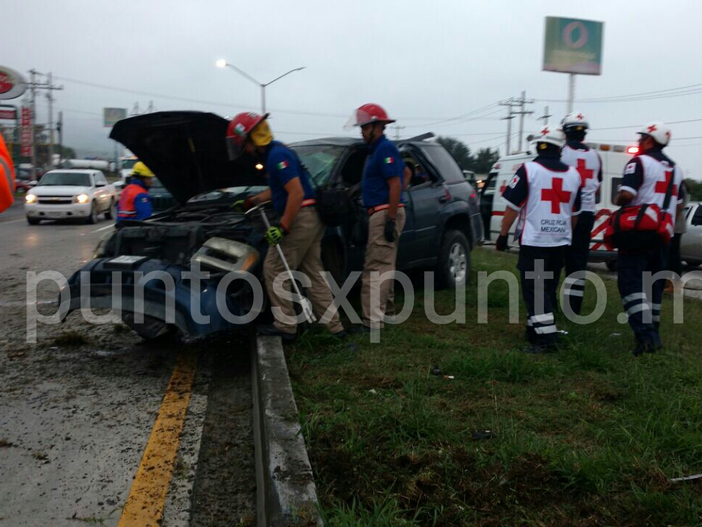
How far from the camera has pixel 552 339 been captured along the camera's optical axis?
18.2 ft

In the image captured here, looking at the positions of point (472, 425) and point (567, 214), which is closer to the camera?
point (472, 425)

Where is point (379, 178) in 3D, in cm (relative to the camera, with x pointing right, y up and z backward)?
(24, 72, -614)

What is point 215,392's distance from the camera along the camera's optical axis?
16.4 ft

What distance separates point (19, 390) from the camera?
16.4ft

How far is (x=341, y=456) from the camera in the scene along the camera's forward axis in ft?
11.2

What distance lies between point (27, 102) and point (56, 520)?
243ft

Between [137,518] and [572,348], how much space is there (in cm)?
346

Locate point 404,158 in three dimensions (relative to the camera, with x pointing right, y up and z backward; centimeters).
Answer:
(59, 117, -806)

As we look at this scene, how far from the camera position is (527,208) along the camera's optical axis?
5.74m

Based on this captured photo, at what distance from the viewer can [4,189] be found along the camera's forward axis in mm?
2092

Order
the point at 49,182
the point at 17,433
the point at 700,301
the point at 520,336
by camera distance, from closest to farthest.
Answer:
1. the point at 17,433
2. the point at 520,336
3. the point at 700,301
4. the point at 49,182

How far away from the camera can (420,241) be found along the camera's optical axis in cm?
780

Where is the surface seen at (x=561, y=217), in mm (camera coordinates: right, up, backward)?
(1678, 371, -5678)

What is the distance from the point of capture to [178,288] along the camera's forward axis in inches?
207

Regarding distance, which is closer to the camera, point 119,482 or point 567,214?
point 119,482

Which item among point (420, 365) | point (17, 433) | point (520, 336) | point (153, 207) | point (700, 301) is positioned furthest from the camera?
point (153, 207)

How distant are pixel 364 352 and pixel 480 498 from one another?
2509 mm

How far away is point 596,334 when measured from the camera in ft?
19.7

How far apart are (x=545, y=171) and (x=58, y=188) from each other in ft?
63.7

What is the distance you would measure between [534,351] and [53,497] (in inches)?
138

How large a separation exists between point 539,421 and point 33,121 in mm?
65715

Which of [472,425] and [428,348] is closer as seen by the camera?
[472,425]
